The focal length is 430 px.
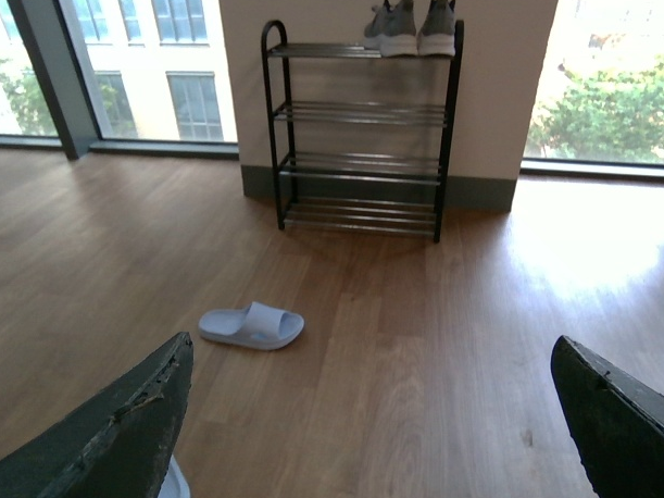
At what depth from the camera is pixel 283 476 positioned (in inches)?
25.01

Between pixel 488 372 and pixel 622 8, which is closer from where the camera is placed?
pixel 488 372

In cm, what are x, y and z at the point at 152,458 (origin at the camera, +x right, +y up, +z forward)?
(-3.4, -3.9, 8.1)

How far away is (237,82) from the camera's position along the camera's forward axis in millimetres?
1284

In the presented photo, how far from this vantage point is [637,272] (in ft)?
3.52

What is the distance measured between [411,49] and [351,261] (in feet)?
1.77

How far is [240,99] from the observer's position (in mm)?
1313

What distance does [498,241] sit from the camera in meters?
1.19

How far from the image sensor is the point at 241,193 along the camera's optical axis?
146.6cm

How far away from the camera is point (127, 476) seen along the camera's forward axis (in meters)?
0.07

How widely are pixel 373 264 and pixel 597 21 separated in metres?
1.03

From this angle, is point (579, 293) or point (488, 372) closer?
point (488, 372)

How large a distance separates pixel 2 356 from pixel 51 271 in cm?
28.6

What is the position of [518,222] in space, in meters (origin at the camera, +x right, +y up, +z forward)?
(0.558, 0.080, 1.281)

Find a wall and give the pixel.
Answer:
[500,82]

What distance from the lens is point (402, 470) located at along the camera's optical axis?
0.64m

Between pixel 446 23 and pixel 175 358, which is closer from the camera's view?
pixel 175 358

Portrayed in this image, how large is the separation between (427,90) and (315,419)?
94.6 centimetres
